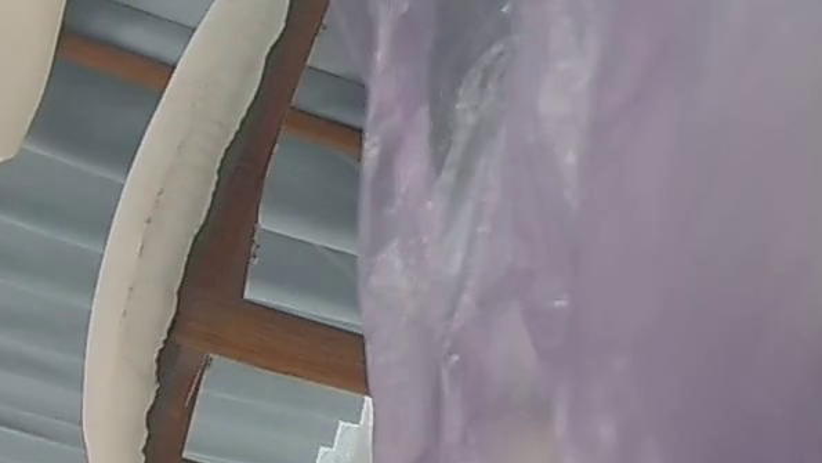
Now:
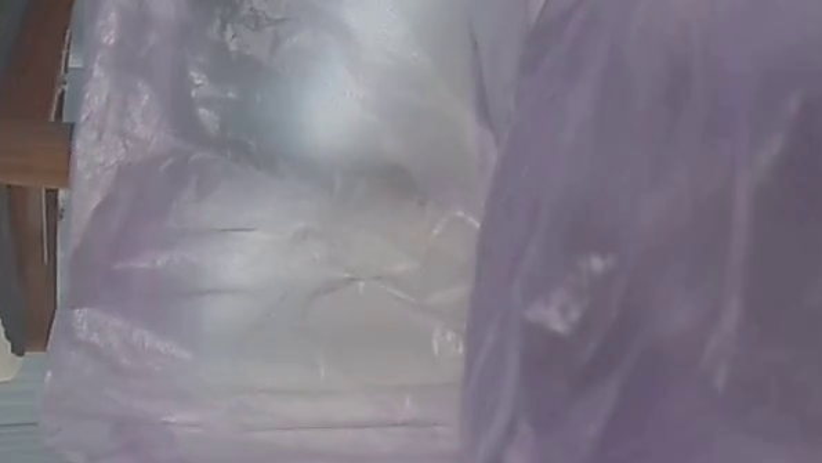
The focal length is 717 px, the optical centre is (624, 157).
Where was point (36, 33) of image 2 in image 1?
[235, 207]
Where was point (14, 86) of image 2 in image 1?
[214, 259]
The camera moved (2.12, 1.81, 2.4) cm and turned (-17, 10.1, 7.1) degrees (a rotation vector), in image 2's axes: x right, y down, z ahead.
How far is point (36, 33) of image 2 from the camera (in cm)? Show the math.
Match in image 1: (235, 207)
Lens distortion: too large to triangulate
Estimated depth ≈ 30.7 cm
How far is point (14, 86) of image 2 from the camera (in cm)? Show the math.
Match in image 1: (214, 259)
Lens distortion: too large to triangulate
Estimated depth ≈ 25.3 cm
